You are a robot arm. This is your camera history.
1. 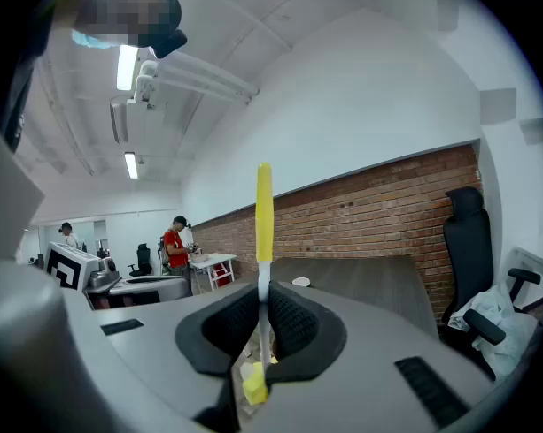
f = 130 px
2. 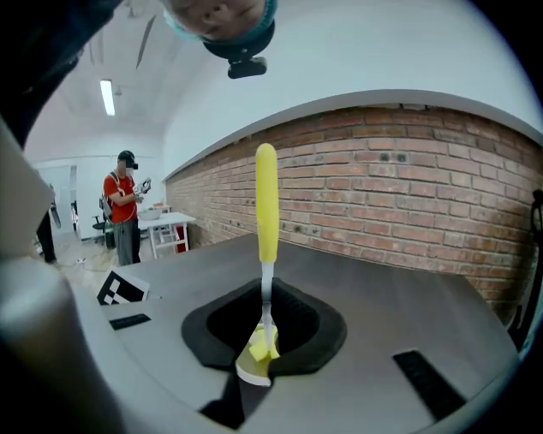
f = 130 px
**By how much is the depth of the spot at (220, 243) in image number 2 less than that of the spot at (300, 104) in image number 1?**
327 millimetres

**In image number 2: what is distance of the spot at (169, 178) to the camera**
approx. 2419 millimetres

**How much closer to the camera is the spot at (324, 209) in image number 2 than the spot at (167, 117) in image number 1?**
1000 millimetres

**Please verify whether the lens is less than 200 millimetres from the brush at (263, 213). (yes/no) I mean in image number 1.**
yes

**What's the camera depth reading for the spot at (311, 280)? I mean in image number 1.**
approx. 797 millimetres

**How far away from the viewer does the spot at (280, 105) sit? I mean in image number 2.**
approx. 490 millimetres

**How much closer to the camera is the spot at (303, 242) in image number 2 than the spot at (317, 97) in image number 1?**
212 millimetres

